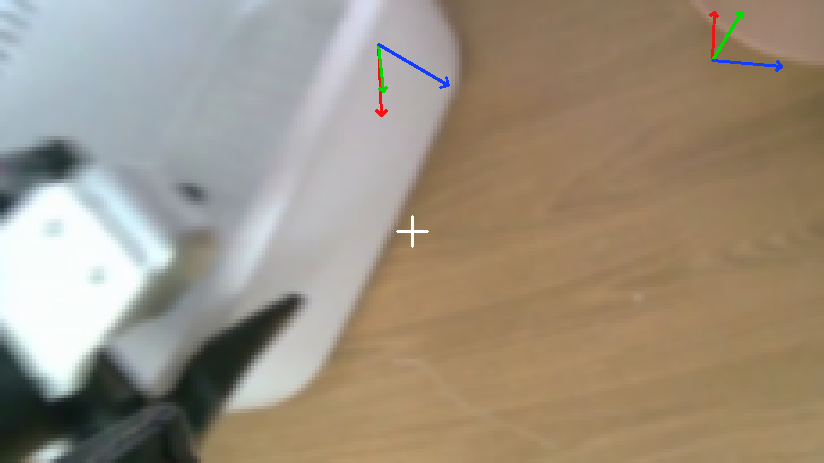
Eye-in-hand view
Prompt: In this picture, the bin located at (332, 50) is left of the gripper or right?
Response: left

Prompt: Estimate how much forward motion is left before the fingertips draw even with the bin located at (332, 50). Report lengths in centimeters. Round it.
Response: 24

